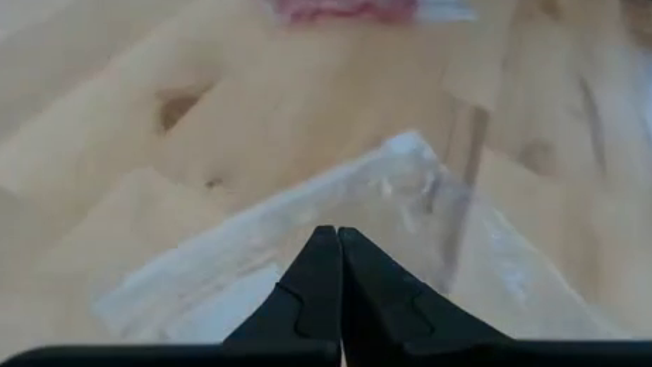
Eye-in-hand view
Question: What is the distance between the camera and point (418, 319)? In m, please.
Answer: 0.064 m

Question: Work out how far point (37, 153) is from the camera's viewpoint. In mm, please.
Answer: 167 mm

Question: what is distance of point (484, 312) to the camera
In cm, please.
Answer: 19.0 cm

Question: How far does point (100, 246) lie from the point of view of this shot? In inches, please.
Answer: 6.1 in

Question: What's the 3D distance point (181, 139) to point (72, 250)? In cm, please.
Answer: 6.5 cm

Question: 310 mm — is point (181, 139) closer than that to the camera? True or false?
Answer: true

